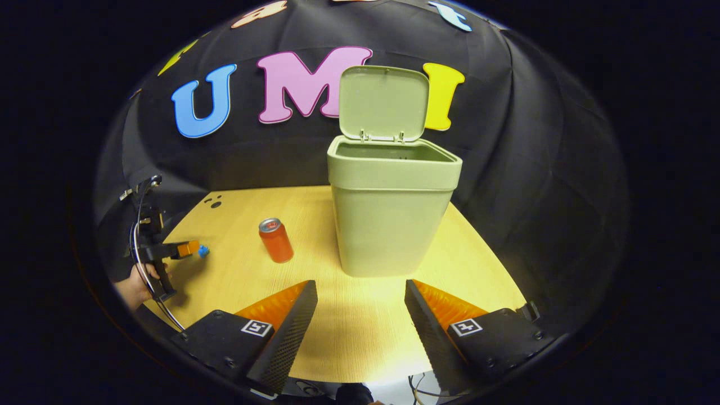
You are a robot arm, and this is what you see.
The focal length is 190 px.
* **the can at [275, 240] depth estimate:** 356 mm
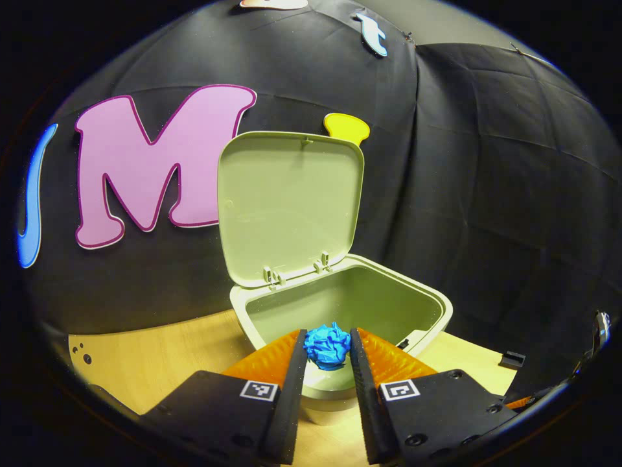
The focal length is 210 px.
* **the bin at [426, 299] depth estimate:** 215 mm
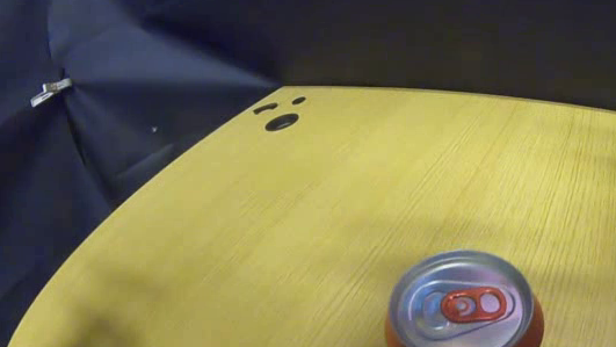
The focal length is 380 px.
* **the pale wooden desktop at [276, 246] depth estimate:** 345 mm
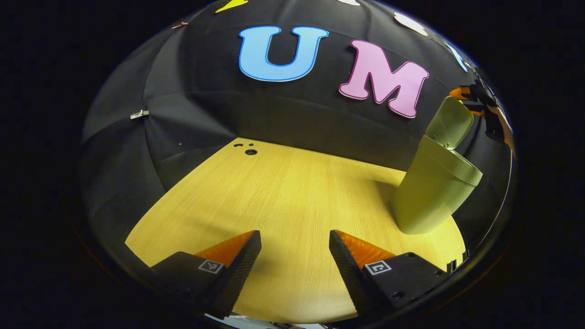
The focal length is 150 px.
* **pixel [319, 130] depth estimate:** 585 mm
